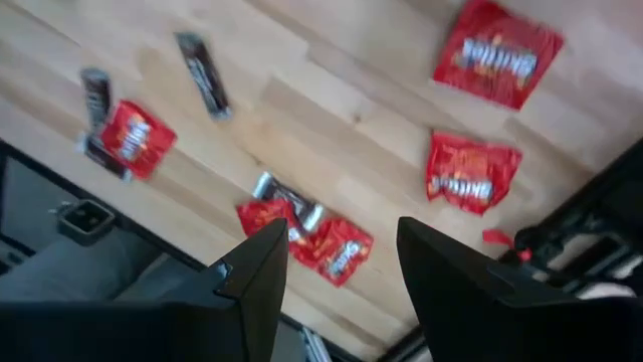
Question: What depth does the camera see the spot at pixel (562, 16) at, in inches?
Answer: It's roughly 9.7 in from the lens.

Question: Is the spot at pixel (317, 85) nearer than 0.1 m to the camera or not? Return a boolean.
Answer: false

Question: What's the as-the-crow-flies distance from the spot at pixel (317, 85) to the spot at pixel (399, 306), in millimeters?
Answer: The distance is about 277 mm.

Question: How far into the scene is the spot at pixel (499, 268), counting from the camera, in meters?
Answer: Depth: 0.071 m.

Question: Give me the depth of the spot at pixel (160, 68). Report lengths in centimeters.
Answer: It's about 33.7 cm away.

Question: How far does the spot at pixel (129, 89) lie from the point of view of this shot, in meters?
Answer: 0.356 m or so.

